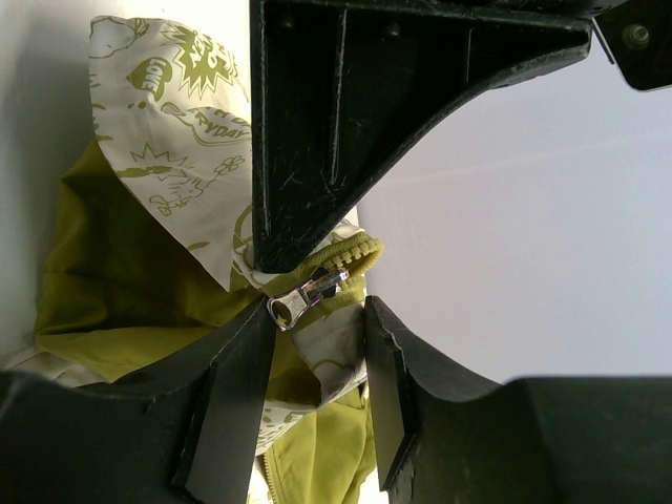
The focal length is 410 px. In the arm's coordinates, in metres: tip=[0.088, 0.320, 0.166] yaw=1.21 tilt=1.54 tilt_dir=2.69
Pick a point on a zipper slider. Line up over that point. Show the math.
Zipper slider: pixel (288, 307)
Going straight down, the gripper lands at: (319, 303)
Offset right in the picture ≈ -0.015 m
Offset up in the picture ≈ -0.008 m
Picture right, in the arm's axes = (cos(yaw), sin(yaw)) = (cos(1.21), sin(1.21)) = (0.353, 0.936)
Picture up, in the arm's axes = (-sin(yaw), cos(yaw)) = (-0.936, 0.353)
Move = offset right · picture right + offset up · picture up = -0.015 · (0.353, 0.936) + (-0.008) · (-0.936, 0.353) = (0.002, -0.017) m
New position = tip + move = (0.088, 0.320) + (0.002, -0.017) = (0.090, 0.303) m
Distance to move = √(0.002² + (-0.017)²) = 0.017 m
Already lined up (within 0.02 m)? 0.017 < 0.02, so yes
